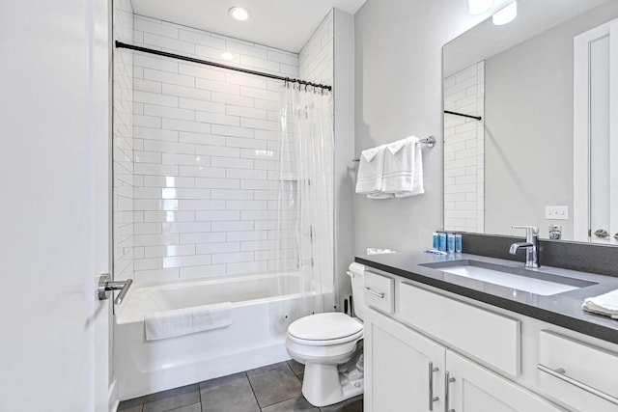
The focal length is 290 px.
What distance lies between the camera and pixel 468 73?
1.53 meters

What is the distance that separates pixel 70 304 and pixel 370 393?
128 cm

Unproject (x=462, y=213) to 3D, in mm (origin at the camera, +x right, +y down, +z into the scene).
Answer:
(824, 42, 1566)

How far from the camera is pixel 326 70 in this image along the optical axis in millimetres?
2541

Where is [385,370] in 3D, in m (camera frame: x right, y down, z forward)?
(0.32, 0.69, 1.22)

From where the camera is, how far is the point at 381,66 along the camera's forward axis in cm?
216

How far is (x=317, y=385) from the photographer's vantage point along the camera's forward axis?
169cm

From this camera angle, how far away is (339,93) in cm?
245

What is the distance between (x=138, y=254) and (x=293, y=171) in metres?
1.53

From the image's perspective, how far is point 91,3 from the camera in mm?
681

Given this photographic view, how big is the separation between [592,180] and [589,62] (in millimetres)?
440

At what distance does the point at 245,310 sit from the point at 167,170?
1437 millimetres

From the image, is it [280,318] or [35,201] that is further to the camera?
[280,318]

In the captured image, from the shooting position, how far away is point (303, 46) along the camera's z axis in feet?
9.80

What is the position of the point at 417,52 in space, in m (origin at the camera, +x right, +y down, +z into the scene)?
(0.69, -0.97, 1.84)

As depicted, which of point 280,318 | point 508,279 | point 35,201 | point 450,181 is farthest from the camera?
point 280,318

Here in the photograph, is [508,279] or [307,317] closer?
[508,279]

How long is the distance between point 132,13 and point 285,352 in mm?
3051

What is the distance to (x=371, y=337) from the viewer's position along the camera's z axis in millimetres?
1326

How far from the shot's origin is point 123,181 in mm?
2090

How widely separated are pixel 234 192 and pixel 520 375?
2.54 m

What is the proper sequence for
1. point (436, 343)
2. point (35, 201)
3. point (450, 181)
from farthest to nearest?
1. point (450, 181)
2. point (436, 343)
3. point (35, 201)

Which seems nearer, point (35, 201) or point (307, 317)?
point (35, 201)
